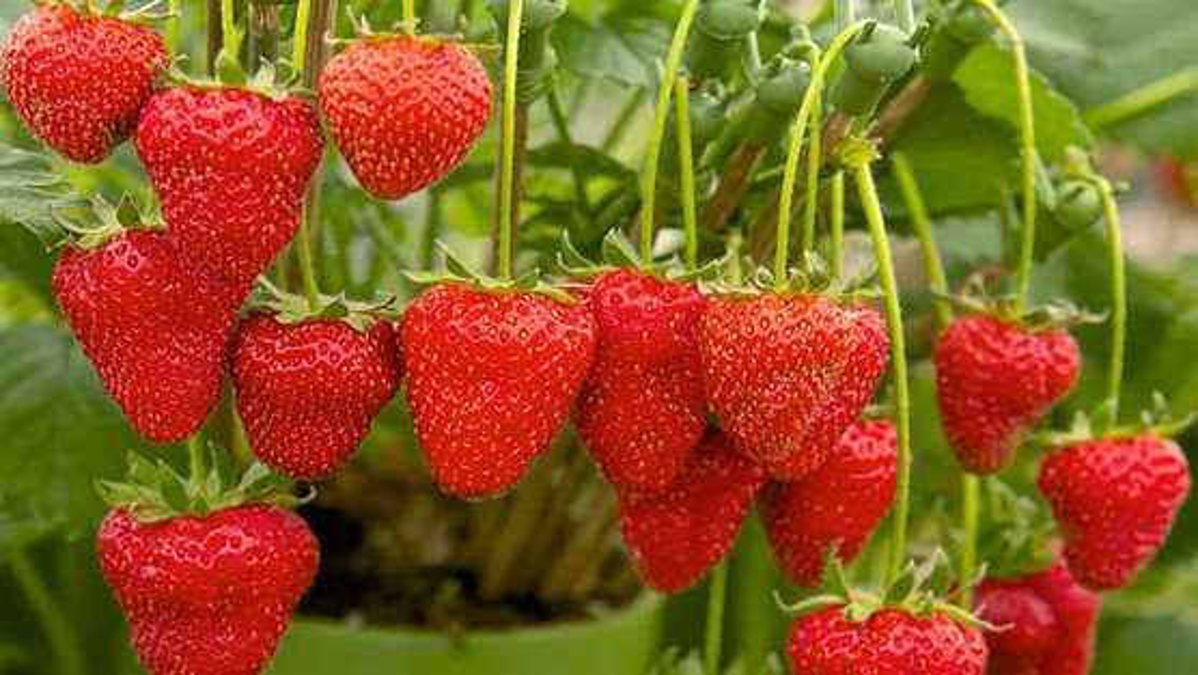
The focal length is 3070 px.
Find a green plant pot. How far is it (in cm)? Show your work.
Location: (479, 650)
Endpoints: (276, 658), (656, 641)
Span in pixels = √((656 − 276)² + (658 − 641)²) = 380 px
Physical span ≈ 9.1 cm
Distance = focal length × physical span ÷ span in pixels = 3070 × 9.1 ÷ 380 = 73.5 cm
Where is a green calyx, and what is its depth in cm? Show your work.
Location: (897, 596)
Endpoints: (778, 602), (977, 581)
Span in pixels = √((977 − 778)² + (602 − 581)²) = 200 px
Physical span ≈ 4.1 cm
Distance = focal length × physical span ÷ span in pixels = 3070 × 4.1 ÷ 200 = 62.9 cm
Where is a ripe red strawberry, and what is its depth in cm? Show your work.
Location: (643, 380)
Endpoints: (641, 490), (647, 274)
Span in pixels = √((647 − 641)² + (490 − 274)²) = 216 px
Physical span ≈ 4.2 cm
Distance = focal length × physical span ÷ span in pixels = 3070 × 4.2 ÷ 216 = 59.7 cm
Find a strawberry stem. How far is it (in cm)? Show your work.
Location: (897, 361)
Endpoints: (867, 162), (888, 585)
Span in pixels = √((888 − 867)² + (585 − 162)²) = 424 px
Physical span ≈ 8.4 cm
Distance = focal length × physical span ÷ span in pixels = 3070 × 8.4 ÷ 424 = 60.8 cm
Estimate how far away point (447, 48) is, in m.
0.567
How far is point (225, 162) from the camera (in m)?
0.560
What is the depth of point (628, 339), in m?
0.590
